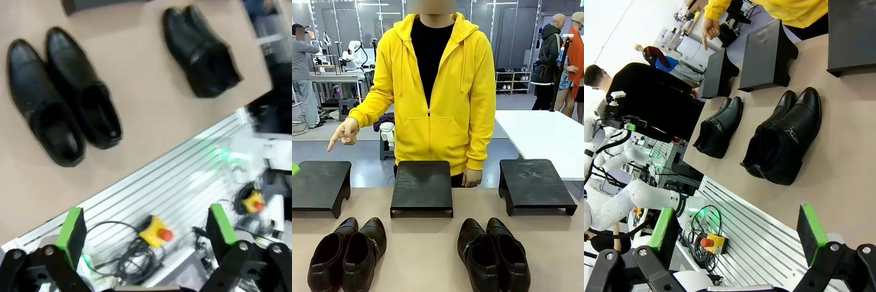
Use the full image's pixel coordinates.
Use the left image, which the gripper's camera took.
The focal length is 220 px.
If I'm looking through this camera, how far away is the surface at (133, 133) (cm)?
50.8 centimetres
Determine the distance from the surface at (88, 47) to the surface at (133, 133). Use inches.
8.8 inches
